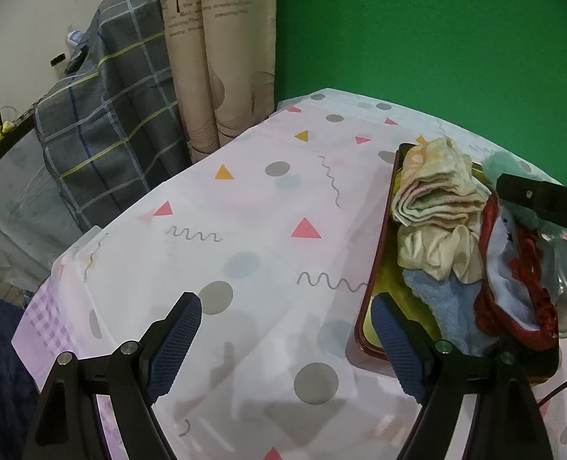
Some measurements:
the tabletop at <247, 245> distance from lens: 235 millimeters
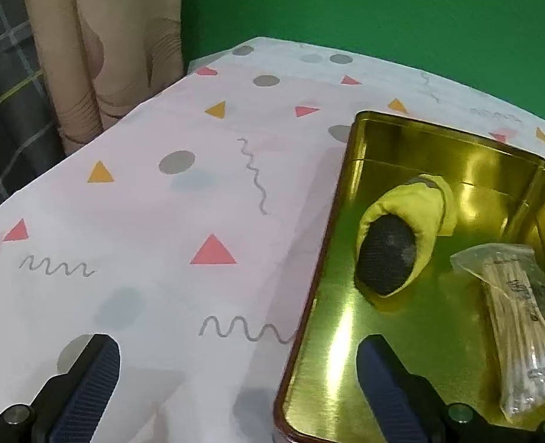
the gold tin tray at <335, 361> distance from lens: 180 millimeters
